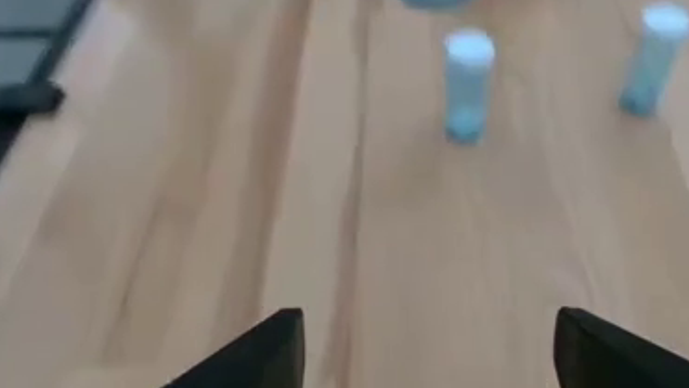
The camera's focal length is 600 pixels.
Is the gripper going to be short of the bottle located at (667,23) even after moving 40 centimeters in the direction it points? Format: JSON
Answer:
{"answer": false}
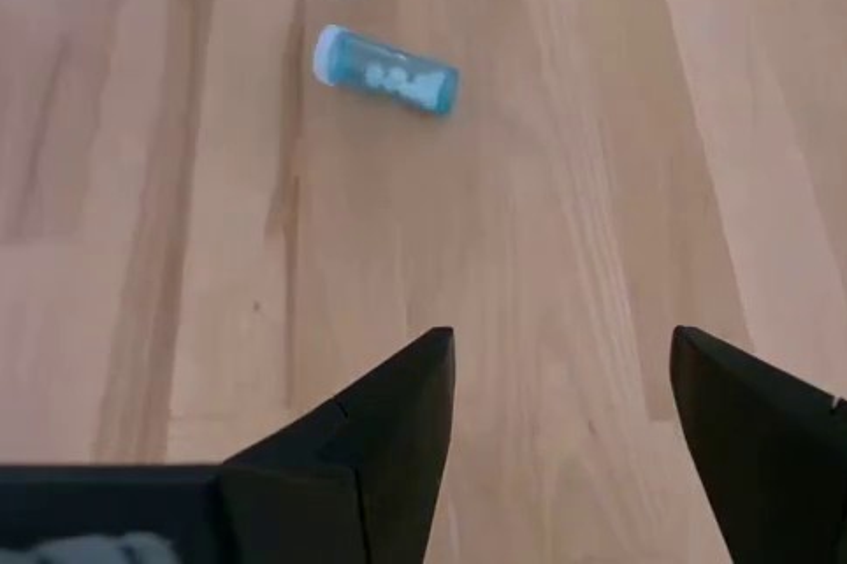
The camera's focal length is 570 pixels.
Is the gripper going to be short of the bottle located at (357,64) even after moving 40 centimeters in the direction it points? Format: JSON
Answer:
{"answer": false}
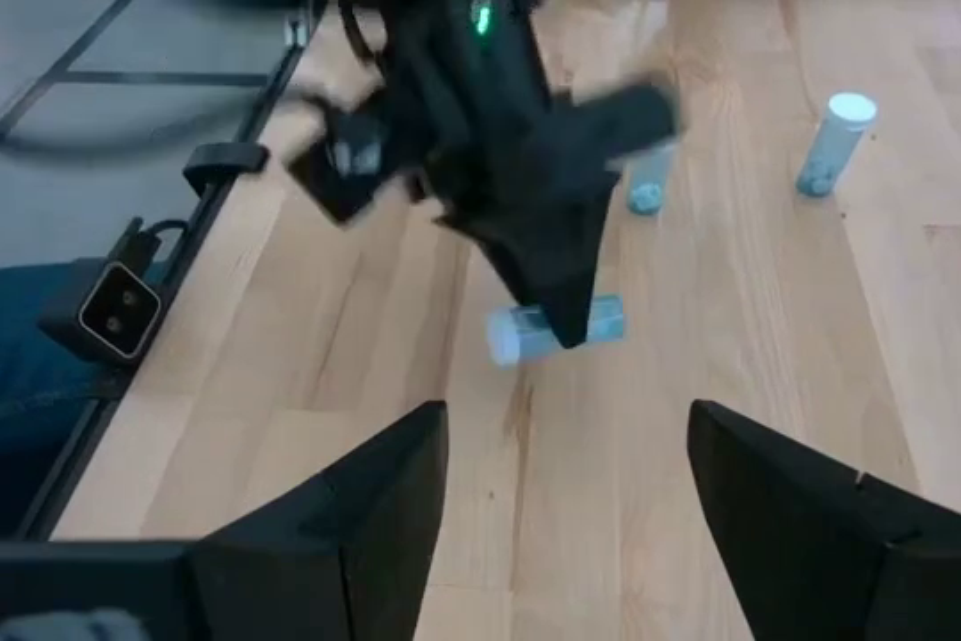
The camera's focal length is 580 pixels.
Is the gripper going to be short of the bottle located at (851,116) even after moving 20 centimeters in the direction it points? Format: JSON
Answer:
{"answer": true}
